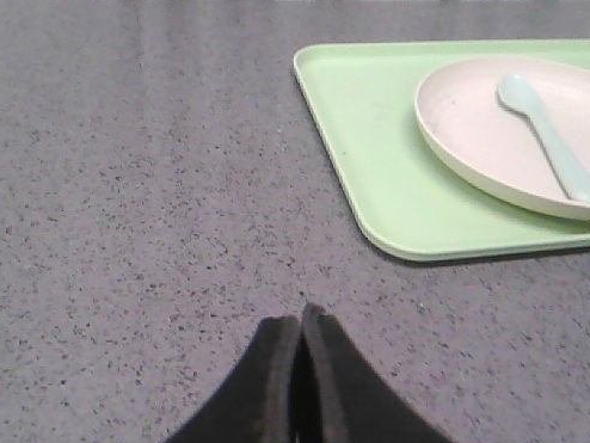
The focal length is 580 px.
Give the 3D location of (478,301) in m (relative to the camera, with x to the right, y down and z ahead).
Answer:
(0.099, 0.043, 0.318)

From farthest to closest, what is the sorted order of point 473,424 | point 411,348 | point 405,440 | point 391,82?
point 391,82 > point 411,348 > point 473,424 > point 405,440

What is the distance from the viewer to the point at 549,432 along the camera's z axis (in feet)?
0.856

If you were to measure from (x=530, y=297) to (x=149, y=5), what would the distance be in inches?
18.40

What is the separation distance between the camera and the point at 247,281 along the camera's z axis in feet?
1.042

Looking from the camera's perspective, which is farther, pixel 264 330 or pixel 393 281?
pixel 393 281

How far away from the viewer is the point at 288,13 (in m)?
0.610

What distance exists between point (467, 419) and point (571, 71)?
342 millimetres

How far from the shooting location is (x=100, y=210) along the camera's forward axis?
354 mm

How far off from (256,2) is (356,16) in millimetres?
108

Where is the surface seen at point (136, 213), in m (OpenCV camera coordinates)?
(-0.095, -0.005, 0.354)

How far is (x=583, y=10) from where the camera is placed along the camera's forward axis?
0.678 meters

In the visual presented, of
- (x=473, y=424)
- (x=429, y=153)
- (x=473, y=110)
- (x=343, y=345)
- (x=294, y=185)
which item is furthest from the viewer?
(x=473, y=110)

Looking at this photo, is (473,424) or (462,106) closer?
(473,424)

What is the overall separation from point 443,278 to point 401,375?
7.4 cm

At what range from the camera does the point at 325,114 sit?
17.88 inches

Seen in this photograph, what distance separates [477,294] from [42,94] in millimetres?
348

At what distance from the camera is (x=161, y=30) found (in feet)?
1.818

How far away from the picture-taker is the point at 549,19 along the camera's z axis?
2.128ft

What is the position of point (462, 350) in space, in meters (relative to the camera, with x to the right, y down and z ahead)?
(0.083, 0.064, 0.292)

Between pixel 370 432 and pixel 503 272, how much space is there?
0.931 feet

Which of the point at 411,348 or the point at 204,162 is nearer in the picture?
the point at 411,348

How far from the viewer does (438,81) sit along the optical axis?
1.524 ft
